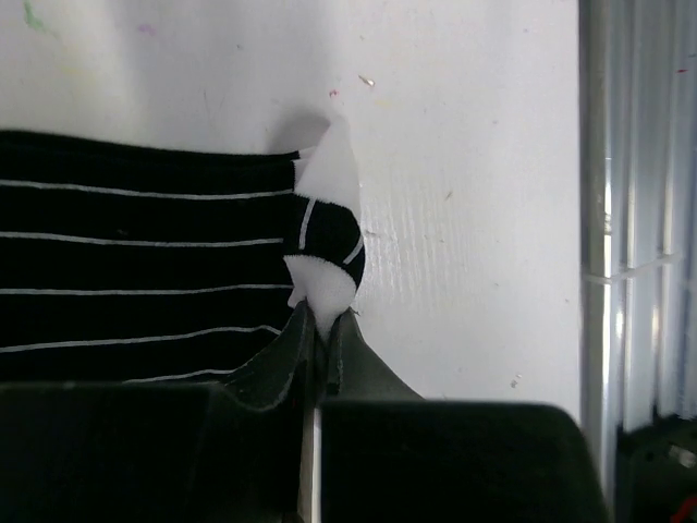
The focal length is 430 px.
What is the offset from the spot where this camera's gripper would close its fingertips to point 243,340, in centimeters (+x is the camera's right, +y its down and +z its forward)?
(-3.2, 1.0, 0.7)

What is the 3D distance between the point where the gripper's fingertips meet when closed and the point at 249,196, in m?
0.050

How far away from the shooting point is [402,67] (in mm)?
168

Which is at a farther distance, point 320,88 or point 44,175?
point 320,88

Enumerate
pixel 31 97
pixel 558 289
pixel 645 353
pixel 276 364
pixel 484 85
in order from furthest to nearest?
1. pixel 645 353
2. pixel 558 289
3. pixel 484 85
4. pixel 31 97
5. pixel 276 364

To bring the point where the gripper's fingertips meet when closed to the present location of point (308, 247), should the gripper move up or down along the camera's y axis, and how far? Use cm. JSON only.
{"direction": "up", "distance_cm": 2.3}

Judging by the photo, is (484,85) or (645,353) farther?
(645,353)

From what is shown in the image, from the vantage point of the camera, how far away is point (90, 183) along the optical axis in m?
0.133

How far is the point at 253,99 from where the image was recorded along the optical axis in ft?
0.491

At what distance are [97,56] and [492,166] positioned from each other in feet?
0.512

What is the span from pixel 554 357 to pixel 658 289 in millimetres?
78

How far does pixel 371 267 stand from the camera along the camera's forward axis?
0.580 feet

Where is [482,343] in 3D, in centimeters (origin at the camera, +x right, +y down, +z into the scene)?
(6.5, 3.8, 20.5)

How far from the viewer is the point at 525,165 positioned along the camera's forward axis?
19.7 centimetres

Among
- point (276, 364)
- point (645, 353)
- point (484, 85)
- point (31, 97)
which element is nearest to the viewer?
point (276, 364)

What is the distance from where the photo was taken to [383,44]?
0.163 meters

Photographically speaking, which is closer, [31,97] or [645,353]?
[31,97]

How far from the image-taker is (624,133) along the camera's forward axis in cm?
21.3

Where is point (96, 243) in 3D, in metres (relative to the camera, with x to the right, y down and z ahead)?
(-0.081, -0.007, 0.136)

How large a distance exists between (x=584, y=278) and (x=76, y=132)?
0.233 m

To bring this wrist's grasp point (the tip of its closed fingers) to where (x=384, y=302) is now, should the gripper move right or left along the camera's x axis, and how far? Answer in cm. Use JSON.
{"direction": "right", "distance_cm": 2.2}

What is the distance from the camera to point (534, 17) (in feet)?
0.609

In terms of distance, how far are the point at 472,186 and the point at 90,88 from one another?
0.148m

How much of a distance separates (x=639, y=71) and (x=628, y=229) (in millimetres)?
79

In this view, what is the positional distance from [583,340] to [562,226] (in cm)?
6.6

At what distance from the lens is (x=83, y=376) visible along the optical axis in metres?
0.141

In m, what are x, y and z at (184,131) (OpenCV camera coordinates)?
(-0.055, -0.045, 0.143)
